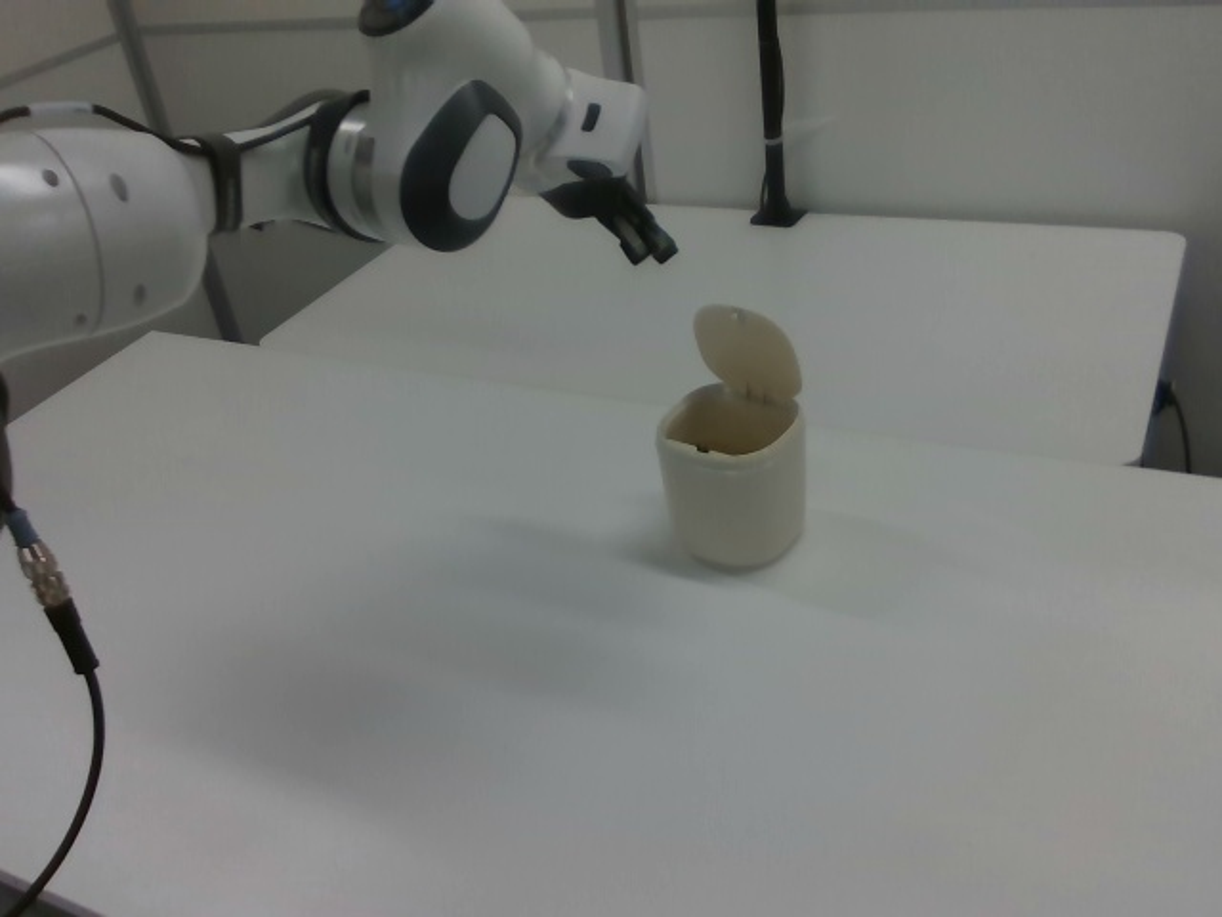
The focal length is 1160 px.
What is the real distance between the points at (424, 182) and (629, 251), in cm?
23.2
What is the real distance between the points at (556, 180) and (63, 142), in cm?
36.3
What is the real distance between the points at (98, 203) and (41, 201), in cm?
2.6
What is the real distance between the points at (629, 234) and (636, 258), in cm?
2.1
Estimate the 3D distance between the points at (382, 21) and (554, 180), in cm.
17.3
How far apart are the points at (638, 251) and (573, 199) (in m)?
0.071
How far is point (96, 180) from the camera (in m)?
0.580
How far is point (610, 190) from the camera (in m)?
0.900
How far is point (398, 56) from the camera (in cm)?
73.8
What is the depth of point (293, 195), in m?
0.809
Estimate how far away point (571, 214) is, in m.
0.917
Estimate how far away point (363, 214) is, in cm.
78.3
